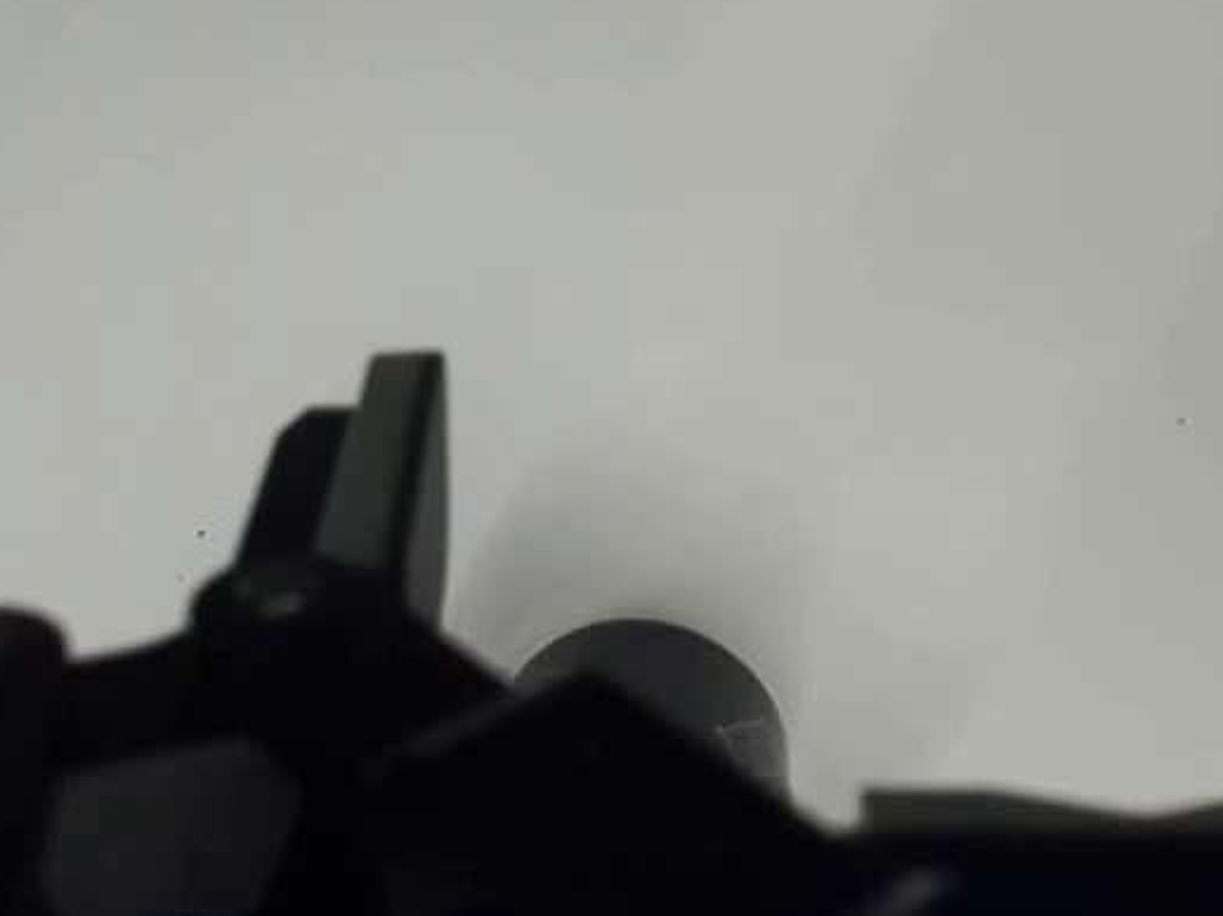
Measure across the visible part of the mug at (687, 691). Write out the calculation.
Physical span ≈ 6.5 cm
Edge pixels: (555, 638), (782, 730)
Span in the image = √((782 − 555)² + (730 − 638)²) = 245 px
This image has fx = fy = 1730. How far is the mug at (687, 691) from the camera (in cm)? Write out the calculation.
Distance from the camera = focal length × physical span ÷ span in the image = 1730 × 6.5 ÷ 245 = 45.9 cm
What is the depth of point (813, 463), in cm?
46.0
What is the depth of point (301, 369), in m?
0.468
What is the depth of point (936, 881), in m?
0.085
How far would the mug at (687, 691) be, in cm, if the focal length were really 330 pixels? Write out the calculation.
Distance from the camera = focal length × physical span ÷ span in the image = 330 × 6.5 ÷ 245 = 8.8 cm
